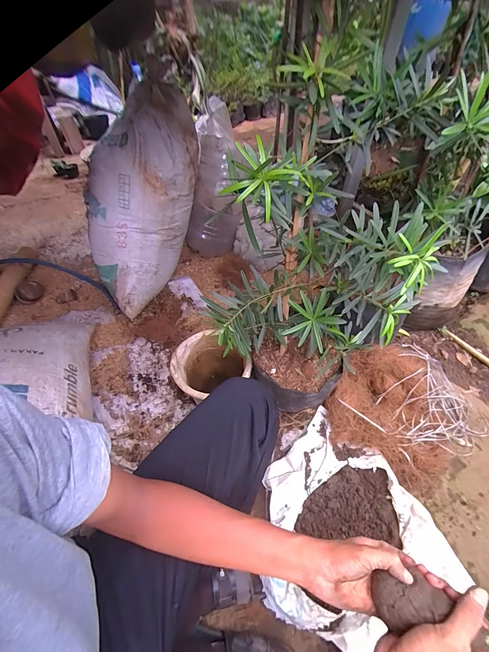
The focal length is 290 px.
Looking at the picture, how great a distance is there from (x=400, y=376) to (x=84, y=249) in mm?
1362

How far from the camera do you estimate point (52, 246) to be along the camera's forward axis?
1360mm

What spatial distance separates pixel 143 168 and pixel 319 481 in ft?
3.269

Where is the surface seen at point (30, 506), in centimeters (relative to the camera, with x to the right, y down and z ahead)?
(-17.3, 14.6, 23.7)

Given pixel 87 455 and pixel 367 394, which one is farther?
pixel 367 394

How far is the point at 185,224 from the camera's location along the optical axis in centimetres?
111.7

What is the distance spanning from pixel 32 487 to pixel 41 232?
1.558 meters

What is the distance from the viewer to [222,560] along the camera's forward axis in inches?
14.98

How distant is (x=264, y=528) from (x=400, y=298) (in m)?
0.411

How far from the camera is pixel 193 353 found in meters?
0.901

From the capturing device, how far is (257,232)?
4.096 feet

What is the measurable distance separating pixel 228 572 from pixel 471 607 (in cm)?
42.8

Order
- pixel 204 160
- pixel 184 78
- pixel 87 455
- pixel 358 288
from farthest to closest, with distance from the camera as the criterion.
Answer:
pixel 184 78 → pixel 204 160 → pixel 358 288 → pixel 87 455

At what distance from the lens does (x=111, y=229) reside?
1001mm

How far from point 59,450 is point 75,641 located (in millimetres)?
184

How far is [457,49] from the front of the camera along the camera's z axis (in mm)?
471

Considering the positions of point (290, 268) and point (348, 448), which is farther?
point (348, 448)

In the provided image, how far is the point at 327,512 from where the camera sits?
0.654 metres

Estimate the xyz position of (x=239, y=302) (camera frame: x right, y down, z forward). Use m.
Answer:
(-0.010, -0.047, 0.573)

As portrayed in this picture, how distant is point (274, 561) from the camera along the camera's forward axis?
37.3cm

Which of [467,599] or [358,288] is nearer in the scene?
[467,599]

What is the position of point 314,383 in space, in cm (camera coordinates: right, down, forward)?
(16.9, 13.9, 70.8)

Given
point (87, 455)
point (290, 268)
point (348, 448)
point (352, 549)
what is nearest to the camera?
point (87, 455)
